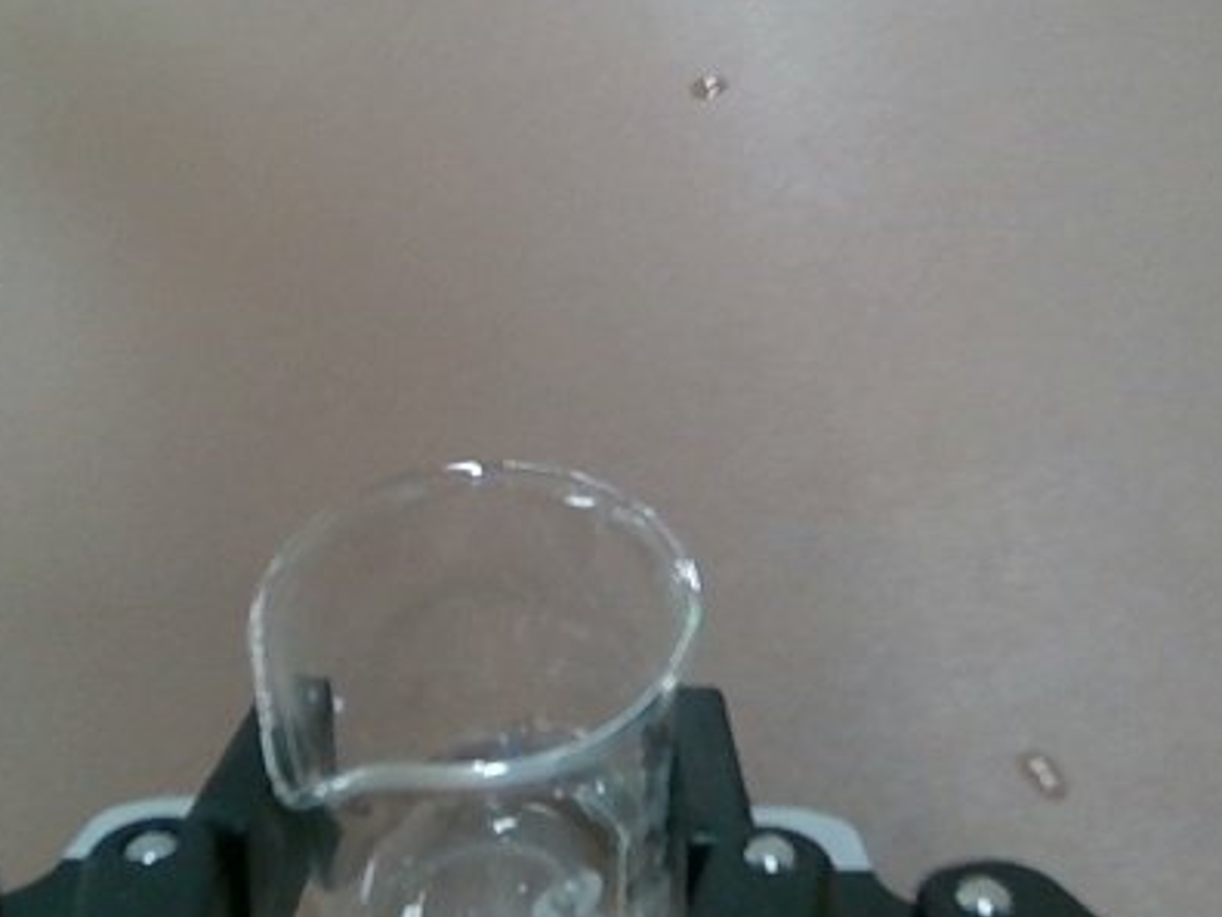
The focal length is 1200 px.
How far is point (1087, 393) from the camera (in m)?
0.207
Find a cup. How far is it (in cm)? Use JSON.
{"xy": [470, 634], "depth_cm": 18.1}
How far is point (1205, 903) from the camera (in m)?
0.146
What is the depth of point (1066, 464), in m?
0.198
